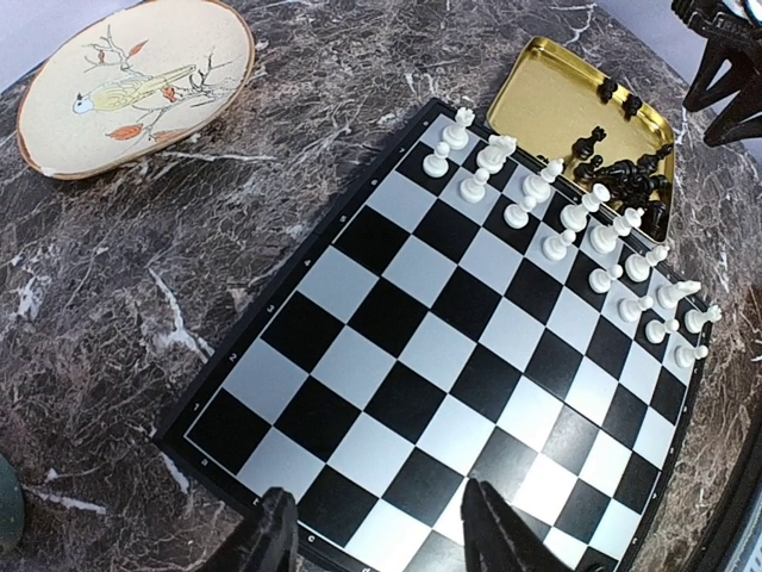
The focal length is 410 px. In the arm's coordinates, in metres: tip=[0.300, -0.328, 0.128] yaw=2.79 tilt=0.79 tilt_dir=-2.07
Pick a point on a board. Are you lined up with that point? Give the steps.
Board: pixel (419, 354)
Where the gripper would land, going straight down: (348, 471)
Gap right in the picture ≈ 0.036 m
Gap up in the picture ≈ 0.059 m
Picture right, in the arm's axes = (cos(yaw), sin(yaw)) = (cos(2.79), sin(2.79)) = (-0.939, 0.344)
Picture up, in the arm's axes = (-sin(yaw), cos(yaw)) = (-0.344, -0.939)
Move = gap right × picture right + gap up × picture up = 0.036 × (-0.939, 0.344) + 0.059 × (-0.344, -0.939) = (-0.054, -0.043) m
Target = tip + move = (0.300, -0.328) + (-0.054, -0.043) = (0.246, -0.371) m
Distance to move = √((-0.054)² + (-0.043)²) = 0.069 m
Lined up (within 0.02 m)? 0.069 ≥ 0.02, so no
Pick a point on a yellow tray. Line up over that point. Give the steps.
Yellow tray: pixel (549, 106)
Where the gripper would land, going straight down: (348, 471)
Gap right in the picture ≈ 0.171 m
Gap up in the picture ≈ 0.272 m
Picture right, in the arm's axes = (cos(yaw), sin(yaw)) = (cos(2.79), sin(2.79)) = (-0.939, 0.344)
Picture up, in the arm's axes = (-sin(yaw), cos(yaw)) = (-0.344, -0.939)
Move = gap right × picture right + gap up × picture up = 0.171 × (-0.939, 0.344) + 0.272 × (-0.344, -0.939) = (-0.254, -0.197) m
Target = tip + move = (0.300, -0.328) + (-0.254, -0.197) = (0.046, -0.525) m
Distance to move = √((-0.254)² + (-0.197)²) = 0.321 m
Lined up before moving (within 0.02 m)? 0.321 ≥ 0.02, so no
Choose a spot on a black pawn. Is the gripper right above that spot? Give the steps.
Black pawn: pixel (634, 101)
Where the gripper would land, going straight down: (348, 471)
Gap right in the picture ≈ 0.275 m
Gap up in the picture ≈ 0.300 m
Picture right, in the arm's axes = (cos(yaw), sin(yaw)) = (cos(2.79), sin(2.79)) = (-0.939, 0.344)
Picture up, in the arm's axes = (-sin(yaw), cos(yaw)) = (-0.344, -0.939)
Move = gap right × picture right + gap up × picture up = 0.275 × (-0.939, 0.344) + 0.300 × (-0.344, -0.939) = (-0.361, -0.187) m
Target = tip + move = (0.300, -0.328) + (-0.361, -0.187) = (-0.061, -0.515) m
Distance to move = √((-0.361)² + (-0.187)²) = 0.407 m
Lined up (within 0.02 m)? 0.407 ≥ 0.02, so no
